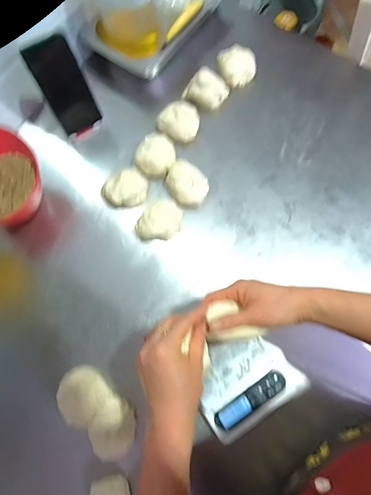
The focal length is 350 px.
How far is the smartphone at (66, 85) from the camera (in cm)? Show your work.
Edge pixels: (40, 40), (85, 132)
True span across the line of sight: about 17.4 cm
Span in the image = sqrt((85 - 40)^2 + (132 - 40)^2) = 102 px
Depth = focal length * true span / span in the image = 350 * 17.4 / 102 = 59.7 cm
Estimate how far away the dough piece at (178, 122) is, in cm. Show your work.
Edge pixels: (180, 100), (180, 144)
True span across the line of sight: about 8.2 cm
Span in the image = 144 - 100 = 44 px
Depth = focal length * true span / span in the image = 350 * 8.2 / 44 = 65.2 cm
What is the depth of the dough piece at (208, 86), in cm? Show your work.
Edge pixels: (192, 76), (226, 99)
True span across the line of sight: about 7.8 cm
Span in the image = sqrt((226 - 192)^2 + (99 - 76)^2) = 41 px
Depth = focal length * true span / span in the image = 350 * 7.8 / 41 = 66.6 cm
